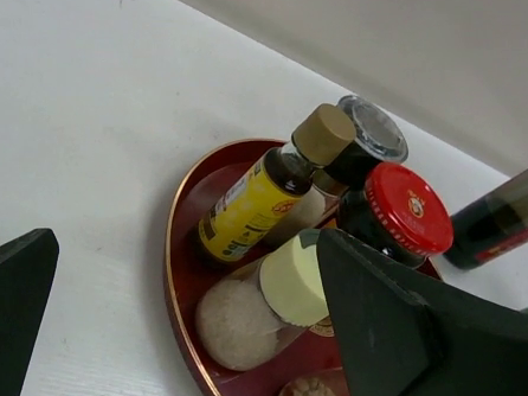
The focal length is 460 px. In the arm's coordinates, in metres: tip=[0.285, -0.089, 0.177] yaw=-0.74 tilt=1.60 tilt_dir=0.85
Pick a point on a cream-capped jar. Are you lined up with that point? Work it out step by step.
Cream-capped jar: at (268, 300)
Going straight down, the gripper lands at: (49, 387)
Error right in the picture ≈ 0.095 m
Error up in the picture ≈ 0.040 m
Picture right, in the arm's axes = (cos(yaw), sin(yaw)) = (cos(-0.74), sin(-0.74)) = (0.738, -0.674)
Picture up, in the arm's axes = (-sin(yaw), cos(yaw)) = (0.674, 0.738)
Move = error right · picture right + error up · picture up = 0.095 · (0.738, -0.674) + 0.040 · (0.674, 0.738) = (0.097, -0.035) m
New position = tip + move = (0.285, -0.089) + (0.097, -0.035) = (0.382, -0.124) m
Distance to move = √(0.097² + (-0.035)²) = 0.103 m
Lined up (within 0.02 m)? 0.103 ≥ 0.02, so no
